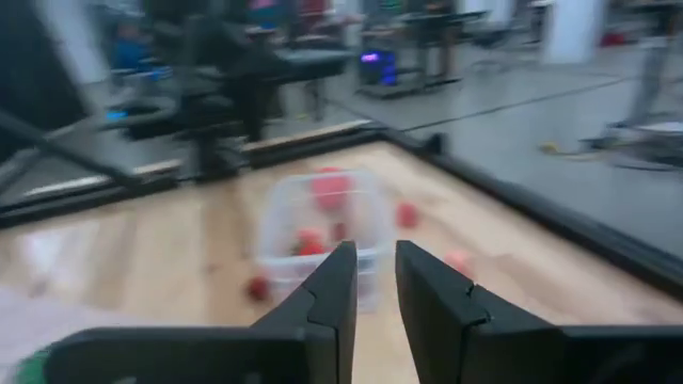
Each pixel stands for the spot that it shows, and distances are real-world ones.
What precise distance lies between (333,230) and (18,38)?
5077 millimetres

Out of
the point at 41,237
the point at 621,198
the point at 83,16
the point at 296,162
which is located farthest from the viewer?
the point at 83,16

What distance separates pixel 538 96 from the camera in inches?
159.21

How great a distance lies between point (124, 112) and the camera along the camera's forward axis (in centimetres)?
96.2

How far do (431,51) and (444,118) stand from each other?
1.666 metres

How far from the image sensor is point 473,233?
437 mm

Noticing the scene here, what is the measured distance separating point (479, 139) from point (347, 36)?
2550 mm

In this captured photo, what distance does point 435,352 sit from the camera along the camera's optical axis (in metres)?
0.071

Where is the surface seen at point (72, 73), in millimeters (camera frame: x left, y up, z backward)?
(3327, 1482, -4227)

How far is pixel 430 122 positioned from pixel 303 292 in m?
3.702

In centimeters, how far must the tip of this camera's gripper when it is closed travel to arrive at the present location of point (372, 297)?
23.1

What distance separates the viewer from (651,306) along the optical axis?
0.312 metres

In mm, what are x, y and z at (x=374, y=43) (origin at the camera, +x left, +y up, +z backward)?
(-423, 2011, -4631)

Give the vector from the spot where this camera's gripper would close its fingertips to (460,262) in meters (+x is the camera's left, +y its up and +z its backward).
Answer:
(-0.113, -0.054, -0.253)

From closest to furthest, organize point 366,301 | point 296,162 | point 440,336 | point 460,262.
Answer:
point 440,336 < point 366,301 < point 460,262 < point 296,162

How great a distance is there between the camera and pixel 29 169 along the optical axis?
8.432ft

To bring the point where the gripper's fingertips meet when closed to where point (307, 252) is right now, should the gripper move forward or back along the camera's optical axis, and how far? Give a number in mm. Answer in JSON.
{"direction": "forward", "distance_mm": 264}

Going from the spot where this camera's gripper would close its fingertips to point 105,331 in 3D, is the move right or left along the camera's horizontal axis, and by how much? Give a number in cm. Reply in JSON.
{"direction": "left", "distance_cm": 3.5}

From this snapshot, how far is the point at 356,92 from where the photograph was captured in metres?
5.041

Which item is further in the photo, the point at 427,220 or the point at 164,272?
the point at 427,220

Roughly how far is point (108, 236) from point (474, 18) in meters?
6.050

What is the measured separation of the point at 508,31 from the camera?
550.3 centimetres

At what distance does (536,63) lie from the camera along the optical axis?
535.0cm

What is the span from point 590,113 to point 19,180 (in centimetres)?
493.4

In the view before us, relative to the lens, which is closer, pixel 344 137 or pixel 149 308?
pixel 149 308

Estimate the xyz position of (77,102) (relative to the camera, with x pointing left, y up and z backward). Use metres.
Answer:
(3.387, 1.158, -4.391)

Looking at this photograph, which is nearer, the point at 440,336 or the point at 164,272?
the point at 440,336
